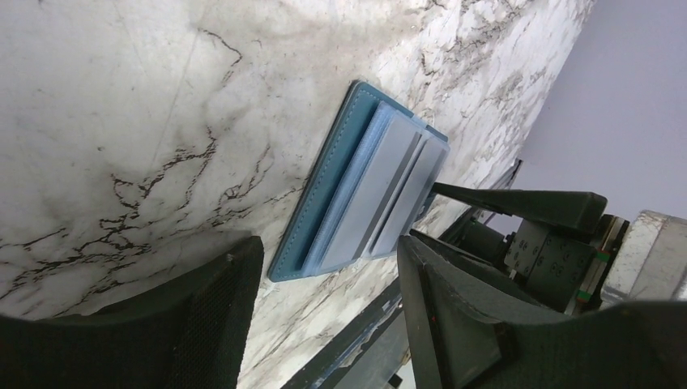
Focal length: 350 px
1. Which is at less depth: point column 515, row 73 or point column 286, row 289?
Point column 286, row 289.
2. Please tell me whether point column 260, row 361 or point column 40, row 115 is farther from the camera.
Point column 260, row 361.
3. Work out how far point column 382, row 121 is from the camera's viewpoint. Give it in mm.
Approx. 168 mm.
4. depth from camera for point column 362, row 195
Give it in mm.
Approx. 187 mm.
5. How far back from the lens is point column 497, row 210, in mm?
Approx. 243 mm.
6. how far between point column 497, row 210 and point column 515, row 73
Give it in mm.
Approx. 202 mm.
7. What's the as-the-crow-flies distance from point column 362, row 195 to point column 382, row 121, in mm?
Approx. 41 mm.
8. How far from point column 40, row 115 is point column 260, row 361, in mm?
Approx. 187 mm.
